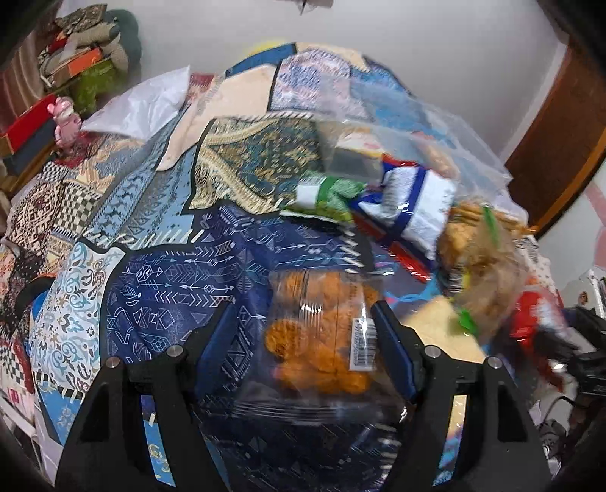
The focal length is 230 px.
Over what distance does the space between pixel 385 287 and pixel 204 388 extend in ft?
0.440

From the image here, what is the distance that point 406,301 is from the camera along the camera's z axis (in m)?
0.154

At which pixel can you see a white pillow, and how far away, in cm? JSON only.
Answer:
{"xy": [144, 106], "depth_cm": 53.1}

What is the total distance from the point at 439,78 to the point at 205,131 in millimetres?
1619

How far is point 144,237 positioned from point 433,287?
25.1cm

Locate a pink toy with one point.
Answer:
(64, 121)

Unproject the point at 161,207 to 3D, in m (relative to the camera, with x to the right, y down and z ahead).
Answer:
(-0.144, -0.037, 0.203)

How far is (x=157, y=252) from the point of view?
0.162 meters

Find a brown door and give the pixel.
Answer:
(561, 144)

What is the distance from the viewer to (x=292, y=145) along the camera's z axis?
0.837ft

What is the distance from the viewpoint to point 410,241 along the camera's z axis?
165mm

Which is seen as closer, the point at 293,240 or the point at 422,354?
the point at 422,354

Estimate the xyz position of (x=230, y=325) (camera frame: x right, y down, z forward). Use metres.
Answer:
(-0.034, 0.038, 0.100)

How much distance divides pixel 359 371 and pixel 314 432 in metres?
0.041

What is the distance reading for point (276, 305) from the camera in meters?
0.126

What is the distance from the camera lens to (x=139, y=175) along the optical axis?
0.238 m

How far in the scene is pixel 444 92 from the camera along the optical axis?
1.132 meters

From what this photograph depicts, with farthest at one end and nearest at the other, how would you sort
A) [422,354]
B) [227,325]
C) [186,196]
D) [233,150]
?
1. [233,150]
2. [186,196]
3. [227,325]
4. [422,354]

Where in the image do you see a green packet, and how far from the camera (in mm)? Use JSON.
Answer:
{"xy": [326, 193], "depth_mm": 170}

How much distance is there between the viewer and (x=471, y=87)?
103.8 cm

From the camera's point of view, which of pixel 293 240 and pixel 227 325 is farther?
pixel 293 240
